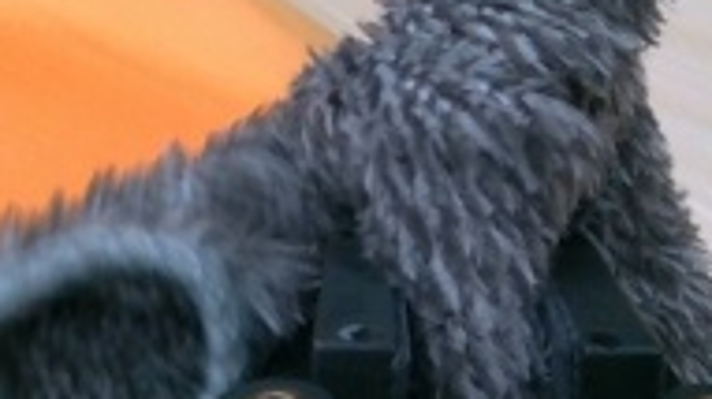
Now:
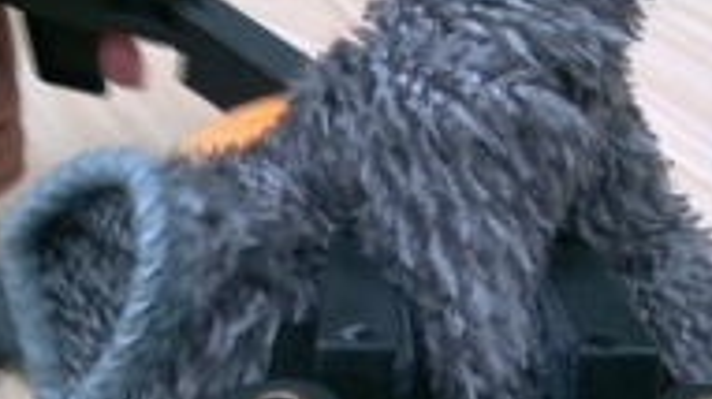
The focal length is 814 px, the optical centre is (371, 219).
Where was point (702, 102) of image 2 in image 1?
out of view
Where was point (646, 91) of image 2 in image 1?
out of view
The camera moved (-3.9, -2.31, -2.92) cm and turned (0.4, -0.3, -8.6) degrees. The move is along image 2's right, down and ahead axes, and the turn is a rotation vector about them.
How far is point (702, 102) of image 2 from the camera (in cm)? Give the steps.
Same point in image 1: out of view, so can't triangulate
Depth ≈ 31.6 cm
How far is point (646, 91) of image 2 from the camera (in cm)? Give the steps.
Same point in image 1: out of view, so can't triangulate
Depth ≈ 32.4 cm
